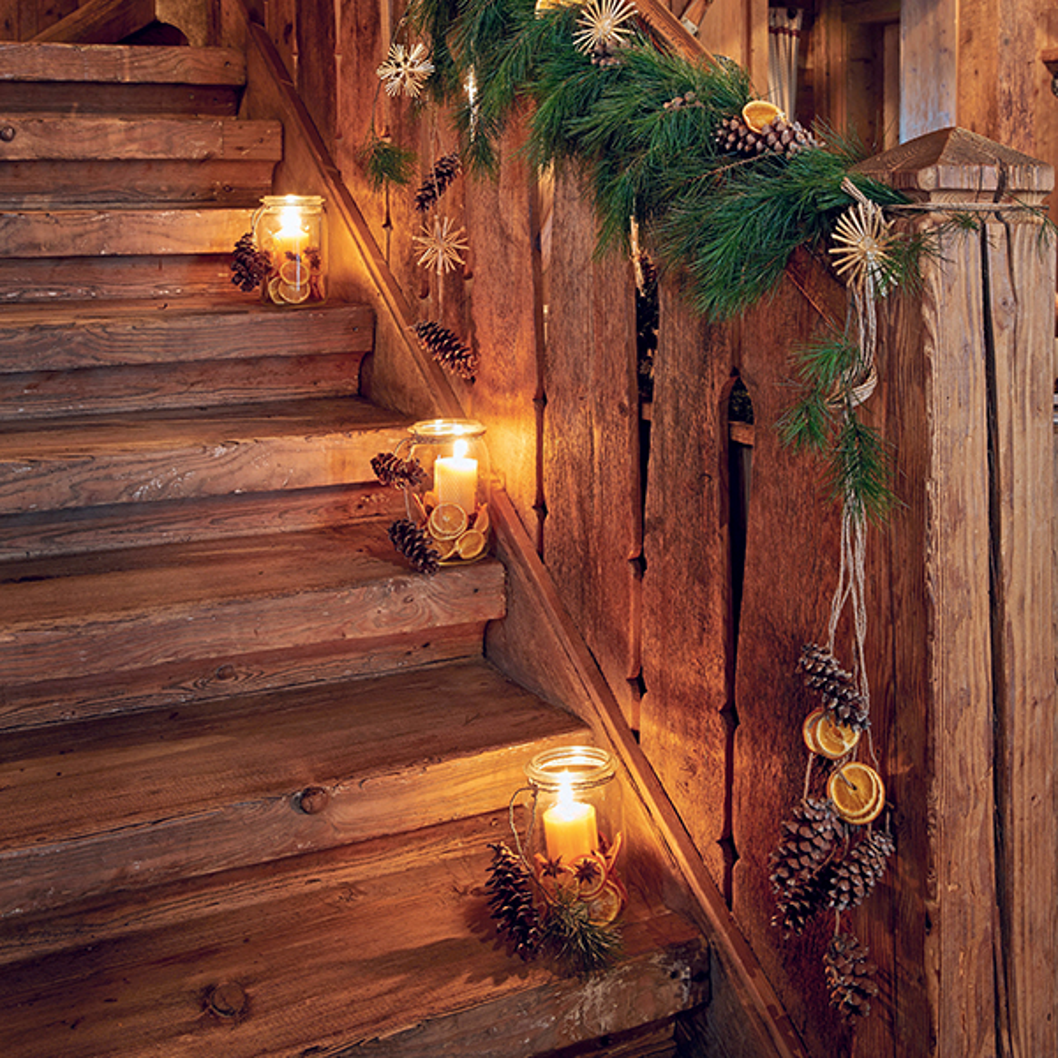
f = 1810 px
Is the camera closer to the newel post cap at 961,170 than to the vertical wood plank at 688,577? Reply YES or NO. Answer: YES.
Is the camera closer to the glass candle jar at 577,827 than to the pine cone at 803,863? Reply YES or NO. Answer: NO.
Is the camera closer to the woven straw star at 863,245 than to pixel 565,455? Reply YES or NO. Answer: YES.
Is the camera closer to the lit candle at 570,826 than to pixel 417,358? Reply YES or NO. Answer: YES.
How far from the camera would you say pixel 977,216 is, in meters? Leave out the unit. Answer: 1.69
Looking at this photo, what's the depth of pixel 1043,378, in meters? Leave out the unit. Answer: 1.74
